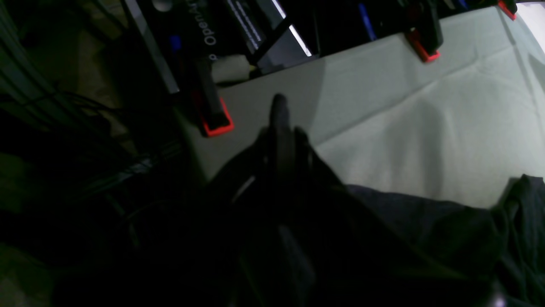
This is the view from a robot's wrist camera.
I want to know how far the surface at (119, 28) is from the camera. Tell me briefly.
Depth: 43.6 inches.
I want to know how far the surface at (429, 182) is from the camera. Tell me briefly.
Depth: 11.5 inches.
I want to know how far the surface at (501, 39) is from the camera. Tell me briefly.
Depth: 18.0 inches.
I want to know how far the surface at (34, 90) is from the camera. Tell me briefly.
Depth: 16.3 inches.
